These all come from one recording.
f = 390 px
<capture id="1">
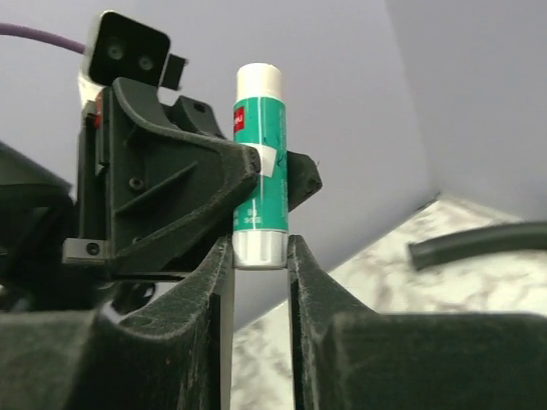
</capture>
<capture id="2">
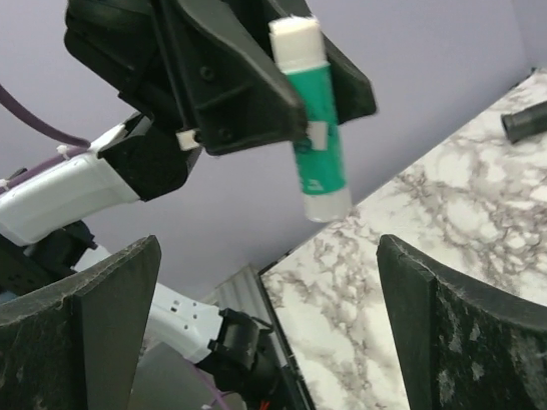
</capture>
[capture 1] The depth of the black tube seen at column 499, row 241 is 66.0 cm.
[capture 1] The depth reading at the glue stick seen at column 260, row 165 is 12.9 cm.
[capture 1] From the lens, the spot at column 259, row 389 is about 63.5 cm away.
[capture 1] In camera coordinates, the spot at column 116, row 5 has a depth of 56.1 cm.
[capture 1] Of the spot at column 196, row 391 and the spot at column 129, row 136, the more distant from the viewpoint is the spot at column 129, row 136.
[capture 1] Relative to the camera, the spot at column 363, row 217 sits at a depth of 86.0 cm.
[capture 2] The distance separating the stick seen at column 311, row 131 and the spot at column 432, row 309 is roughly 7.4 cm.
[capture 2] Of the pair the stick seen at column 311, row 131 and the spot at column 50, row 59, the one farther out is the spot at column 50, row 59.
